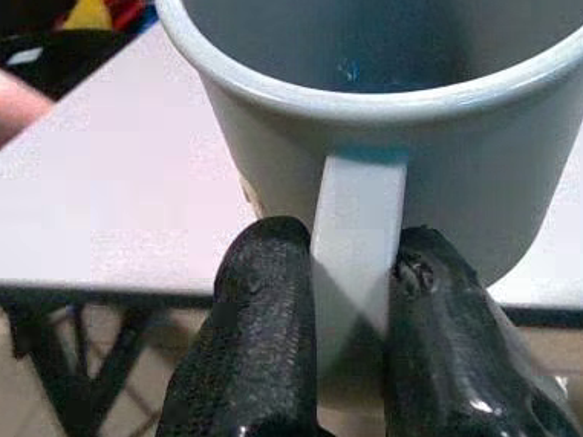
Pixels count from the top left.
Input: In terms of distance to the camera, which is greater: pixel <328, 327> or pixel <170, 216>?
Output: pixel <170, 216>
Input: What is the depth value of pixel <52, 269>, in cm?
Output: 37.0
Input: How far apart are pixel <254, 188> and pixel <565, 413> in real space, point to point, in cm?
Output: 7.2
